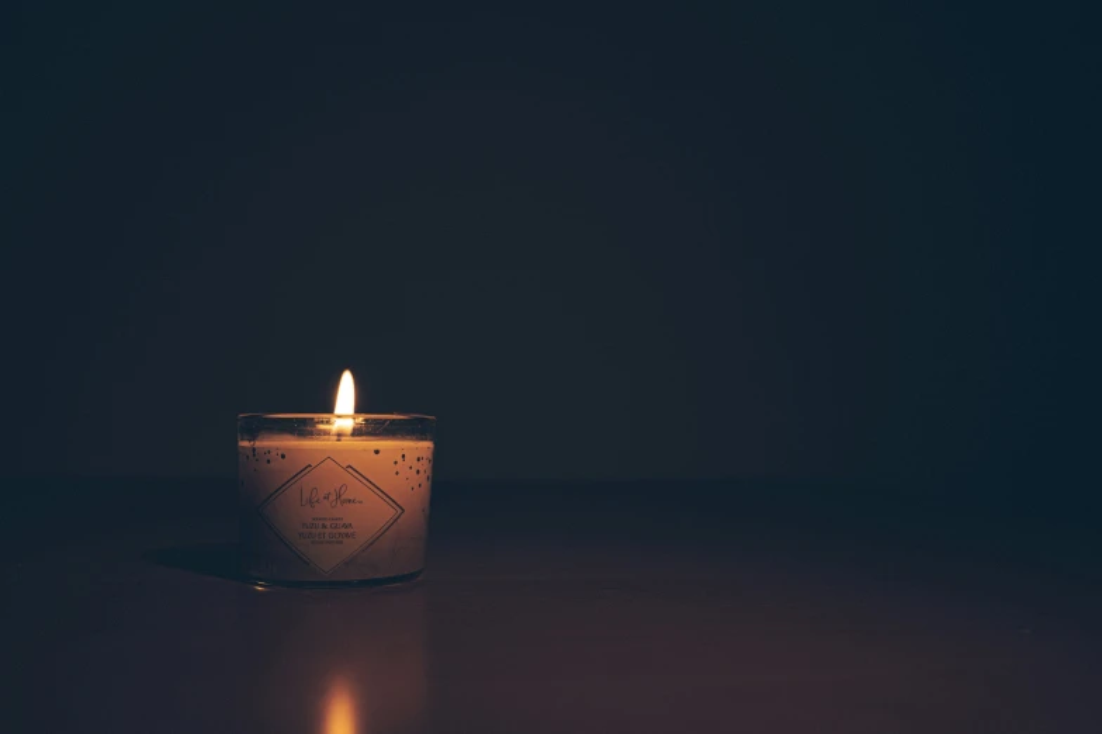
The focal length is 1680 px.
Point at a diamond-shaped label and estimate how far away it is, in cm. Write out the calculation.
Position in the image: (329, 513)
Opposite edges: (260, 515), (404, 511)
Apparent size = sqrt((404 - 260)^2 + (515 - 511)^2) = 144 px
Physical size: about 5.9 cm
Depth = focal length * physical size / apparent size = 1680 * 5.9 / 144 = 68.8 cm
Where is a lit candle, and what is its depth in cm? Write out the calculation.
Position in the image: (333, 494)
Opposite edges: (243, 505), (432, 477)
Apparent size = sqrt((432 - 243)^2 + (505 - 477)^2) = 191 px
Physical size: about 7.9 cm
Depth = focal length * physical size / apparent size = 1680 * 7.9 / 191 = 69.5 cm
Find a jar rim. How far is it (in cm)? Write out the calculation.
Position in the image: (336, 416)
Opposite edges: (238, 416), (435, 416)
Apparent size = 435 - 238 = 197 px
Physical size: about 8.2 cm
Depth = focal length * physical size / apparent size = 1680 * 8.2 / 197 = 69.9 cm
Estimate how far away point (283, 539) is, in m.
0.693
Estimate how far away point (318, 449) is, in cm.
69.1
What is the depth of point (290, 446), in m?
0.693
